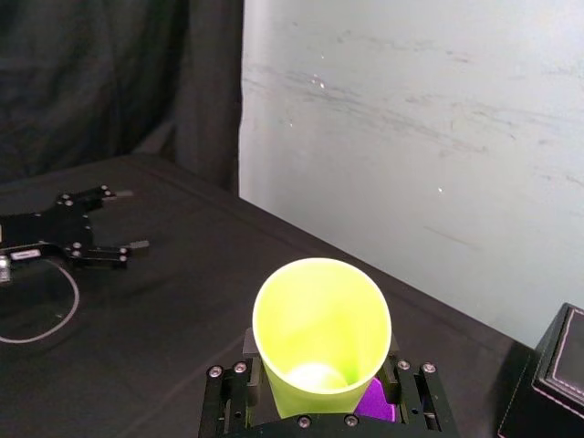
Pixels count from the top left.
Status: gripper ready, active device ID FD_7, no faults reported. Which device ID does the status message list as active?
The active device ID is FD_7.
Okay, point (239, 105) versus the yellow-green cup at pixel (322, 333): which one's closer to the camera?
yellow-green cup at pixel (322, 333)
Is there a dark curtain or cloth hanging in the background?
Yes, dark cloth hangs at the upper left.
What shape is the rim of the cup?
Round
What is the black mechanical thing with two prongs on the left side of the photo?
It looks like another robot gripper.
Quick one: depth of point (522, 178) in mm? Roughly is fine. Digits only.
598
